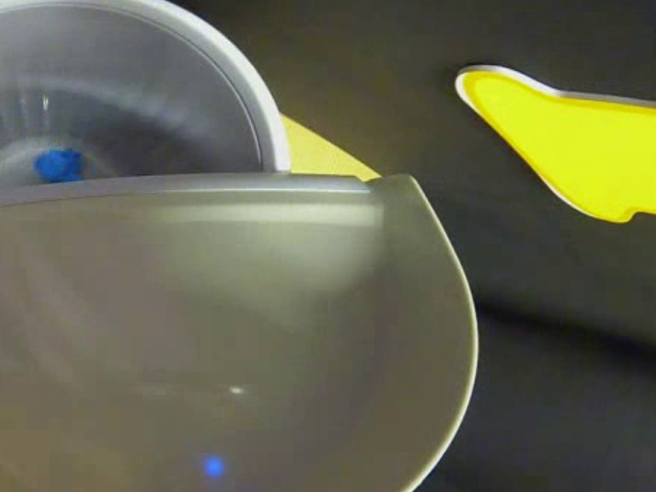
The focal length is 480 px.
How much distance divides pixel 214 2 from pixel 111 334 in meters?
0.235

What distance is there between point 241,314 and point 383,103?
8.63 inches

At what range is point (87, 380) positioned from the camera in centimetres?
14.4

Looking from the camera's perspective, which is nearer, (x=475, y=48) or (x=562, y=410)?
(x=475, y=48)

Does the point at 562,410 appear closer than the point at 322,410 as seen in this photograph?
No

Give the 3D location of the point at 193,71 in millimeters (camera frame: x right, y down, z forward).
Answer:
(-65, -112, 236)

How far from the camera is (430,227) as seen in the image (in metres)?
0.180

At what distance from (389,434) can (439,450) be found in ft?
0.076

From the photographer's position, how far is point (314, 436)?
154 mm

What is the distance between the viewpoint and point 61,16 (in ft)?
0.635

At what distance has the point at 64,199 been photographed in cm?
15.4

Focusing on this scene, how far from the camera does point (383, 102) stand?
0.315m

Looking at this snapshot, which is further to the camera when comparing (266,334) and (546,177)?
(546,177)

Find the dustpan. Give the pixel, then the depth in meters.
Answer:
[166,354], 0.157 meters

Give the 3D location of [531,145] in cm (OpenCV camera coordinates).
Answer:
(13.1, -7.4, 26.4)

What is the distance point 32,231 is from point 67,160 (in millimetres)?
188

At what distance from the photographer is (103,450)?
131 millimetres

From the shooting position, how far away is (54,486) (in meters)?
0.114
